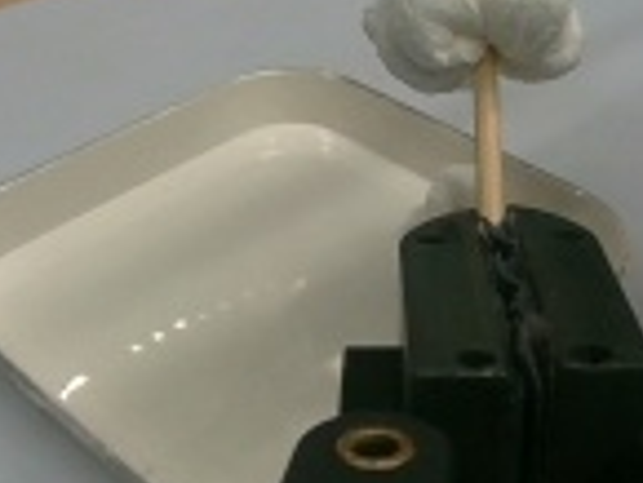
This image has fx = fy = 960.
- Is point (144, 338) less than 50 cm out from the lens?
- Yes.
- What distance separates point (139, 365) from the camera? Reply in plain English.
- Depth: 24.6 cm.
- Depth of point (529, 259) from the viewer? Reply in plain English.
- Point (529, 259) sits about 9.6 cm away.
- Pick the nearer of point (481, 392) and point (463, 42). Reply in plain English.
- It's point (481, 392).
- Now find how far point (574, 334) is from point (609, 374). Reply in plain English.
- My estimate is 0.6 cm.
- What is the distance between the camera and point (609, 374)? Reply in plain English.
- Estimated at 7.5 cm.
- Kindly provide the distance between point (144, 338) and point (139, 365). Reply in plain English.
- Looks like 1.0 cm.
